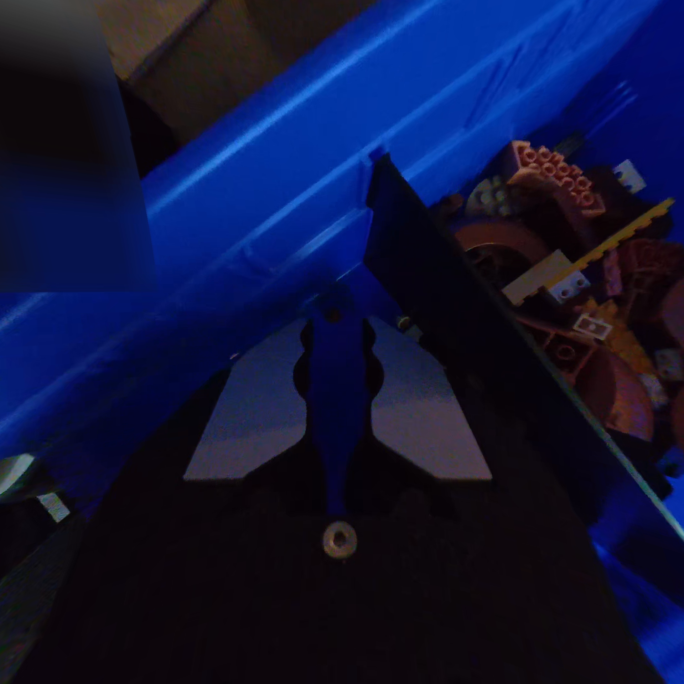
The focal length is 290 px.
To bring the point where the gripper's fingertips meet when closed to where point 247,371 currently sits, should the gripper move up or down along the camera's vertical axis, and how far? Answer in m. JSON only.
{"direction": "down", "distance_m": 0.020}

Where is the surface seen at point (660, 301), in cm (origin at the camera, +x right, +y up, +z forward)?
(15.3, 1.9, 13.8)

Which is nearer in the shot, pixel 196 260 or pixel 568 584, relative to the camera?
pixel 568 584

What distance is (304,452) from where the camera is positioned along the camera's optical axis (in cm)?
7.0

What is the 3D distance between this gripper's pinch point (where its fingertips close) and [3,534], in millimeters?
512

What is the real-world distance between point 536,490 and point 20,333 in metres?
0.109

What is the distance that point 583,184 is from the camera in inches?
5.43

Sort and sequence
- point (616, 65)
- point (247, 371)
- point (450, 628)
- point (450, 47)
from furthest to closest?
point (616, 65) > point (247, 371) > point (450, 47) > point (450, 628)

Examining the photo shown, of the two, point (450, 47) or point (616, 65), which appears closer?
point (450, 47)

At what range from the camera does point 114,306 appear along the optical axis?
6.5 centimetres

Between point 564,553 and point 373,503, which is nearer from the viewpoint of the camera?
point 564,553

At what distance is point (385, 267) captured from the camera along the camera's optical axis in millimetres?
126

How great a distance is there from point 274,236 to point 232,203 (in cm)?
2.0

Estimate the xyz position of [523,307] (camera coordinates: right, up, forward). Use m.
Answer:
(0.093, 0.018, 0.148)

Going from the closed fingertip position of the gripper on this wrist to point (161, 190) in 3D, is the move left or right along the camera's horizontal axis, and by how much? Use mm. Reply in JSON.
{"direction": "left", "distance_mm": 31}

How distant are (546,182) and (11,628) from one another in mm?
488

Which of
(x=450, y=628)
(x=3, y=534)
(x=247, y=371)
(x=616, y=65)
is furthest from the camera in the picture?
(x=3, y=534)

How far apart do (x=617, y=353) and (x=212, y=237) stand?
0.190m

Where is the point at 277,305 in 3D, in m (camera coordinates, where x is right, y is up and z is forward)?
(-0.028, 0.016, 0.127)

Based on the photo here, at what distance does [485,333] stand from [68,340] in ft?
0.360

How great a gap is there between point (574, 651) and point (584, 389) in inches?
4.88

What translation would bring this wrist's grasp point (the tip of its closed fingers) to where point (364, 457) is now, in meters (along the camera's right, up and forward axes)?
(0.013, -0.069, 0.002)

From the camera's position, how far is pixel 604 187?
13.9 centimetres

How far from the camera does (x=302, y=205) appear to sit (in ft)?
0.256

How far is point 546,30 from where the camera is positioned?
0.079 meters

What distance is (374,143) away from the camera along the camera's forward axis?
7.5 centimetres

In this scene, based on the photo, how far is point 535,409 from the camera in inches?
3.75
